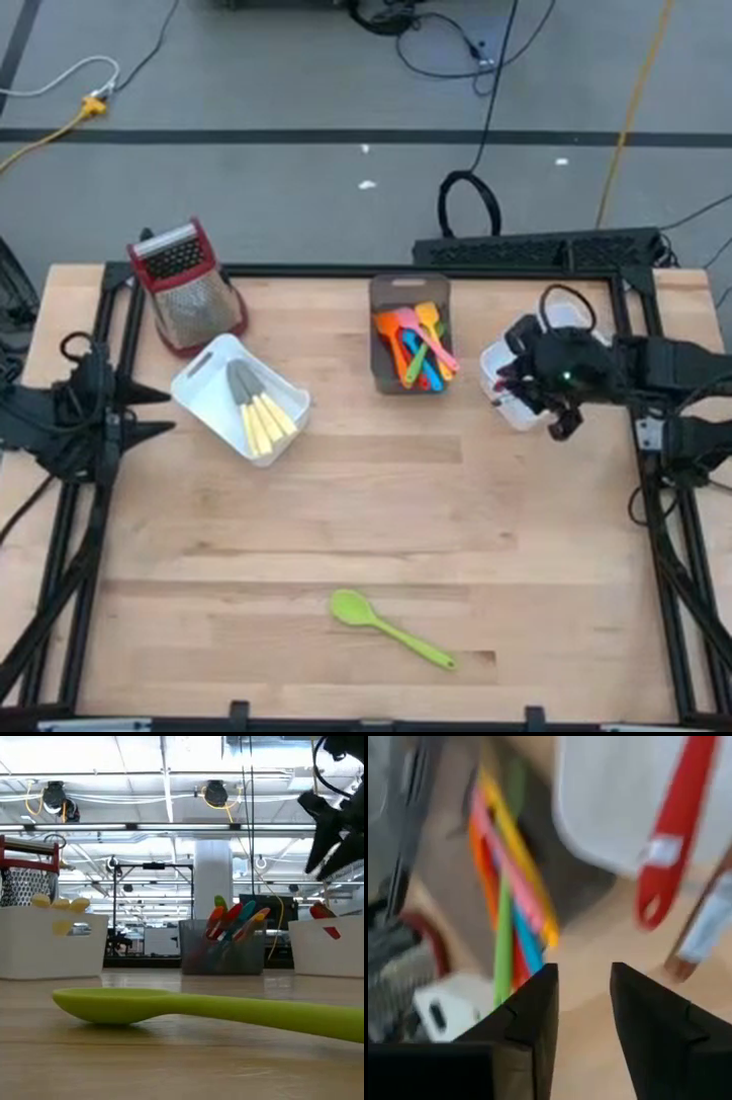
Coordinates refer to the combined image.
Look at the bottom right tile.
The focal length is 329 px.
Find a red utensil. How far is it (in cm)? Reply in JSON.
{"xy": [679, 828], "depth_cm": 12.8}
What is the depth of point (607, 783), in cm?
18.5
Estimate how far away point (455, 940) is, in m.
0.519
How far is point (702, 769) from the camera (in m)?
0.124
